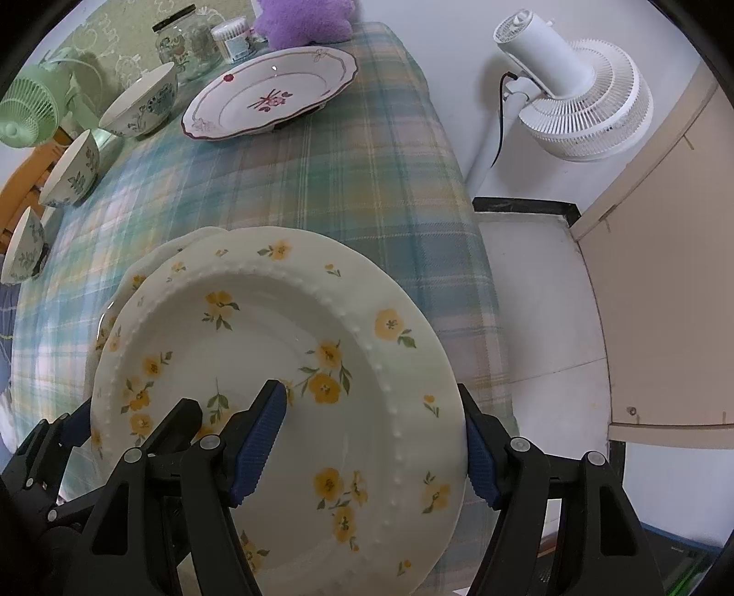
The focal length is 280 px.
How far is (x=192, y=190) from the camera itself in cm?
19.5

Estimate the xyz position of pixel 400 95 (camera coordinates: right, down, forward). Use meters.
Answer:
(0.033, -0.208, 0.209)

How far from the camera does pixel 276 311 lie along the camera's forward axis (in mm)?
124

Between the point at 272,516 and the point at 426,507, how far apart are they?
0.269 feet

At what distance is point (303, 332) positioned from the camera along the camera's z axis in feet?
0.402

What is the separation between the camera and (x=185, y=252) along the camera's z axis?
0.128m

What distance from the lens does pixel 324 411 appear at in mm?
117

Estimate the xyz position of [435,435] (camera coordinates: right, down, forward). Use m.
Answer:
(0.023, 0.040, 0.086)

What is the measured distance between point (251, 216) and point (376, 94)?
17.1cm

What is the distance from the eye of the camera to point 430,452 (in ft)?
0.278

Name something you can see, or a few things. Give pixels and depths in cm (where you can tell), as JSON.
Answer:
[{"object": "white fan", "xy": [578, 92]}, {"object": "red-trimmed plate", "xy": [271, 92], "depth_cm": 21.8}, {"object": "beaded ring", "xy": [257, 321]}]

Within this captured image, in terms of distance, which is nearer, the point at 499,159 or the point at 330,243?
the point at 330,243

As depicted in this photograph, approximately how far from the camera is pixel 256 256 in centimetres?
11.9

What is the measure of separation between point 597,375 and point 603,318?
0.227 m

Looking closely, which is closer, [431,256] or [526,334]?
[431,256]

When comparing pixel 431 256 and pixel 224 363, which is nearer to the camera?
pixel 224 363

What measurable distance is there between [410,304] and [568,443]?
3.539ft

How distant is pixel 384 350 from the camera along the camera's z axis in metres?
0.098
